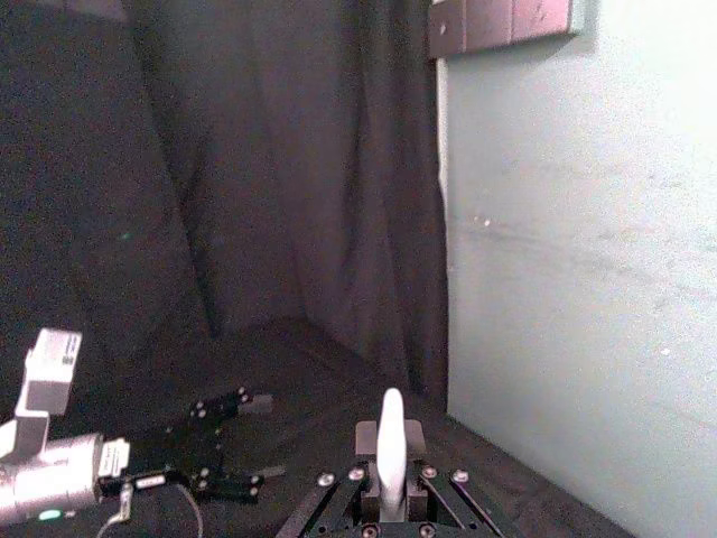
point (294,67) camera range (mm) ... 763
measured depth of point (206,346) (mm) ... 818
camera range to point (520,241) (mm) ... 778
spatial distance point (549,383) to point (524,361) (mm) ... 58
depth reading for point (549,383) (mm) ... 799
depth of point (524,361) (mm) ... 831
